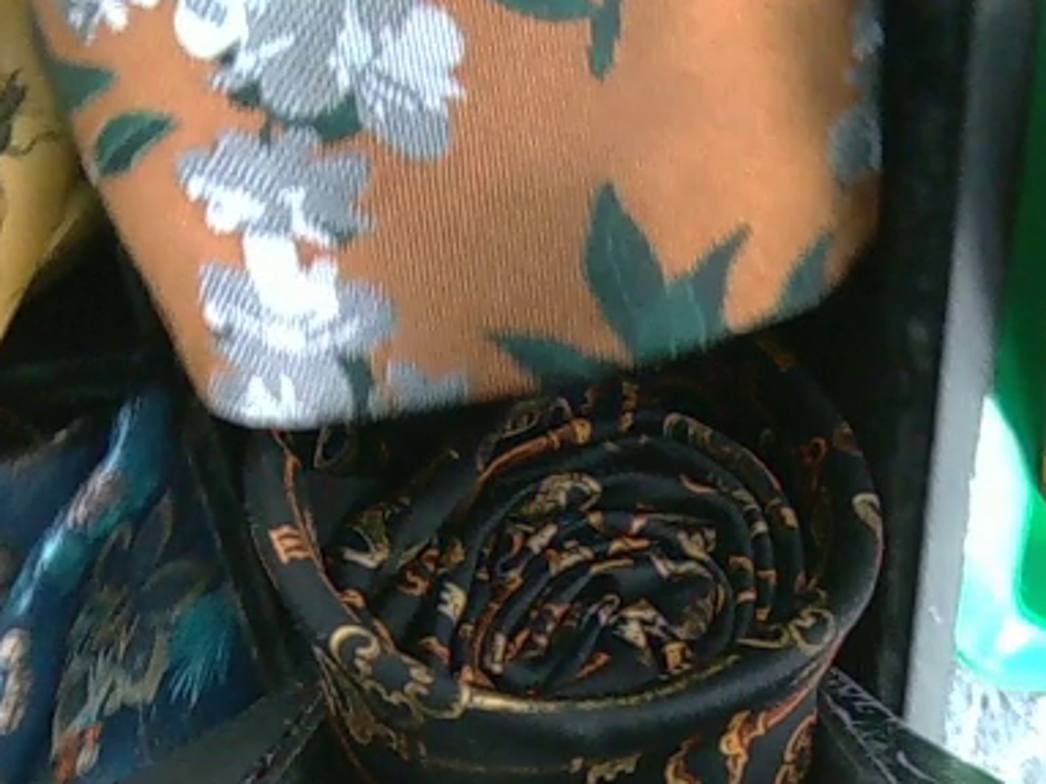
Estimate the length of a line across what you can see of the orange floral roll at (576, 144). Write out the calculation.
Actual span ≈ 7.0 cm
Endpoints: (80, 144), (878, 144)
Span in pixels = 878 − 80 = 798 px
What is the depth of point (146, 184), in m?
0.088
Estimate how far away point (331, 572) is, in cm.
9.9
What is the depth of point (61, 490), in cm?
12.4
